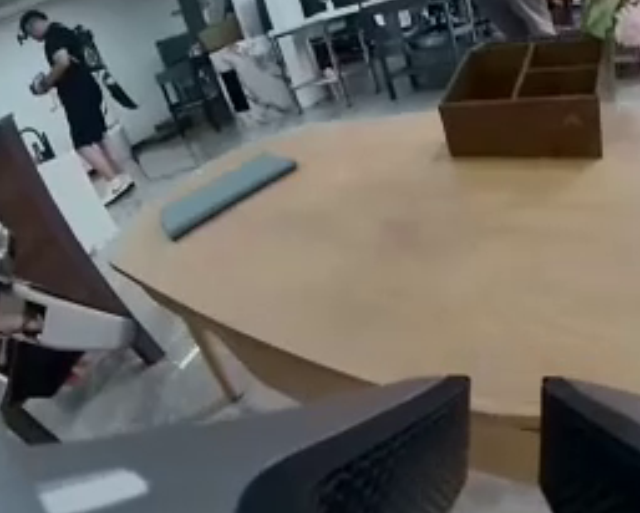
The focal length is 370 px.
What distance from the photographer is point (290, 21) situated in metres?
3.338

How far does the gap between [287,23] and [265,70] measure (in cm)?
49.0

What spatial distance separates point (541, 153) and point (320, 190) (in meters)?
0.280

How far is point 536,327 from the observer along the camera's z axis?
0.633 feet

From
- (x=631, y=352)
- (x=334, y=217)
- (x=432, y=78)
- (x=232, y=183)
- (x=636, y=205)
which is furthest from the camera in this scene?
(x=432, y=78)

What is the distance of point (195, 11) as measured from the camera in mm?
4353

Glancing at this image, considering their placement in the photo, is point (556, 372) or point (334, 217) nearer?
point (556, 372)

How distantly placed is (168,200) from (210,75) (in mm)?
3969

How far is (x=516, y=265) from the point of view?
239mm

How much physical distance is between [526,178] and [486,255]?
120 millimetres

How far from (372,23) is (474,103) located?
299.2cm

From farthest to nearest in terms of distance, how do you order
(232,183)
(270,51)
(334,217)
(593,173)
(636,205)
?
(270,51) → (232,183) → (334,217) → (593,173) → (636,205)

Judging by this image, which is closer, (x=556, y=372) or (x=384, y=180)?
(x=556, y=372)

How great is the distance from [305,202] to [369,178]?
0.085 m

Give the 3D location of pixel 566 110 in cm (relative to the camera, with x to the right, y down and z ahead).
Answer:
(22.4, -14.0, 28.3)

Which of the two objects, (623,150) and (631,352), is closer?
(631,352)

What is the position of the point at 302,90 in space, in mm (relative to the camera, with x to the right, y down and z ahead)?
(-247, -1537, 3544)

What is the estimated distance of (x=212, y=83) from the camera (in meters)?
4.160

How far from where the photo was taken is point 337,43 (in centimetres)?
320.7

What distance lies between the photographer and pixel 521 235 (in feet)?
0.853

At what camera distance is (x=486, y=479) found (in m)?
0.519

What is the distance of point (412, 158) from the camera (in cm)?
47.0

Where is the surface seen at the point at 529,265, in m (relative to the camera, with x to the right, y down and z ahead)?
(0.141, 0.010, 0.233)
